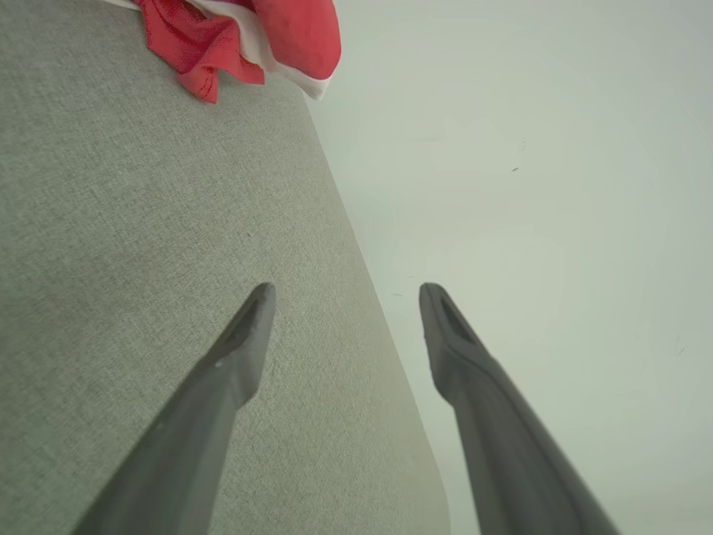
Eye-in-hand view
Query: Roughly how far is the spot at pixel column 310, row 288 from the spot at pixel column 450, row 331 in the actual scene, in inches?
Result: 7.9 in.
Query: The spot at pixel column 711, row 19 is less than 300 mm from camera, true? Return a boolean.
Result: False
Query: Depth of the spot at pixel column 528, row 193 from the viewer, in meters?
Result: 0.566 m.
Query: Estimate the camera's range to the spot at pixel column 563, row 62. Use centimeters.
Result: 47.3 cm.
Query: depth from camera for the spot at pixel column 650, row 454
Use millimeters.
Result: 834 mm.
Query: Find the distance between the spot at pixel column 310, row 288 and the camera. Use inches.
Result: 11.0 in.
